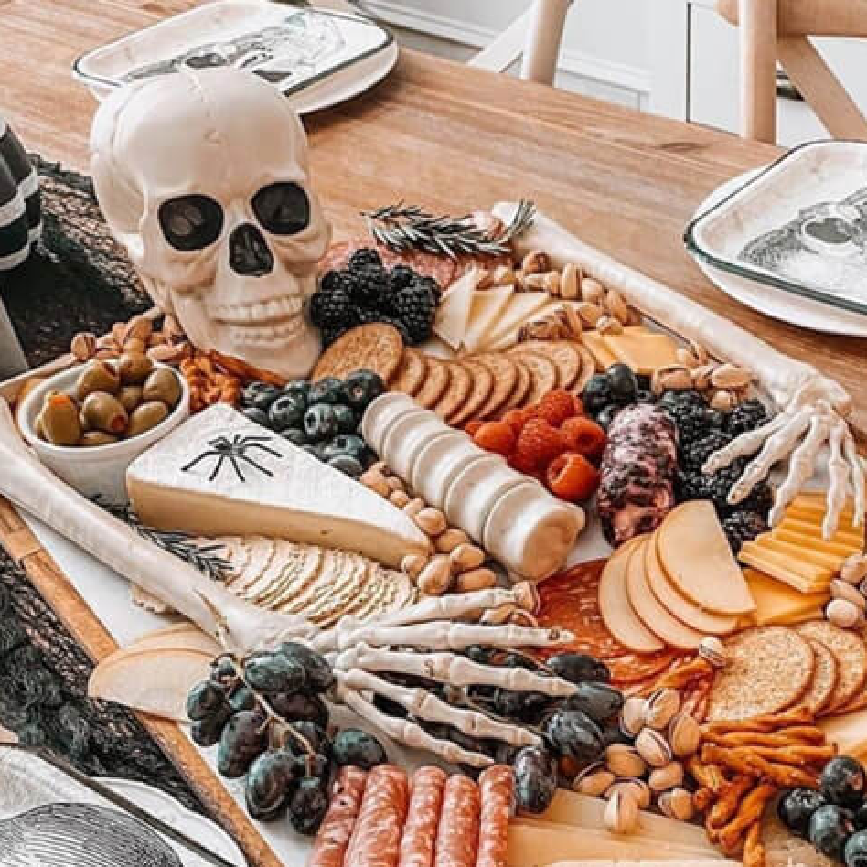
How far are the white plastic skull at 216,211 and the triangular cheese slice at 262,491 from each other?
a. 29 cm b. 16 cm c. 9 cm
b
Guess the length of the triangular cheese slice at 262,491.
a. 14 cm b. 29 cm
a
